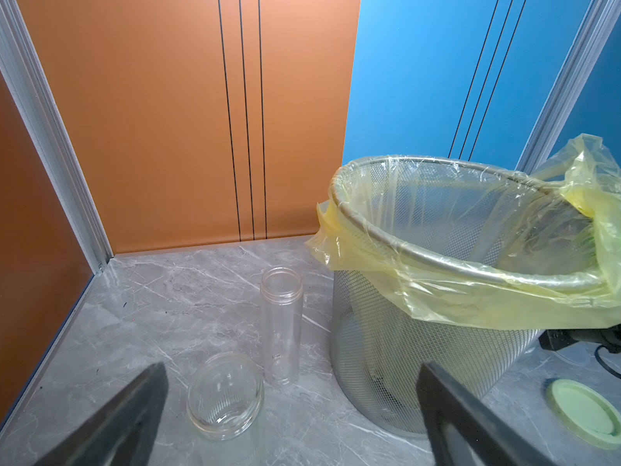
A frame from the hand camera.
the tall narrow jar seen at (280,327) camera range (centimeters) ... 33.1
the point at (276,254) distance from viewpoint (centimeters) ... 64.1
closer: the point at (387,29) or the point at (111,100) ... point at (111,100)
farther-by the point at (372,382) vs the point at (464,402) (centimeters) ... 32.6
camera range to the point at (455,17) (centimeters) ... 57.9
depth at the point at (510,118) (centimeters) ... 74.8
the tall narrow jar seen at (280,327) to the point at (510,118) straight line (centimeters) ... 82.8
